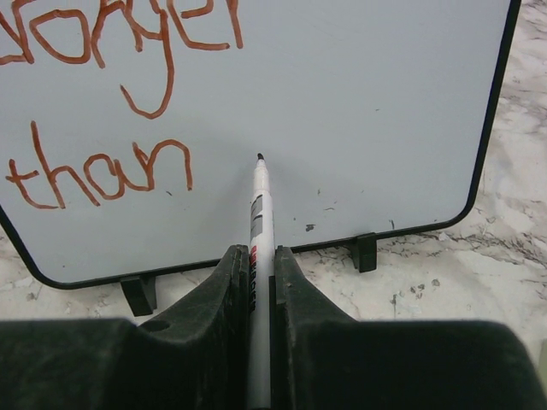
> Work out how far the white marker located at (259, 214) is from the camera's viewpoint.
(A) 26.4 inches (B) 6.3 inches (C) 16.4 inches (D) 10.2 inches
B
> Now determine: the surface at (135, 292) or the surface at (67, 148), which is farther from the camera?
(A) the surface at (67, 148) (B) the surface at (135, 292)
B
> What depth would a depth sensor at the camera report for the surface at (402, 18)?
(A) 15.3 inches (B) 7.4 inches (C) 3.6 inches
B
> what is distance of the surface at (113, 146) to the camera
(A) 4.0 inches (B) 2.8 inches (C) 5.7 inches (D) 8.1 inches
D
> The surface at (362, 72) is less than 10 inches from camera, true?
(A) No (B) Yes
B
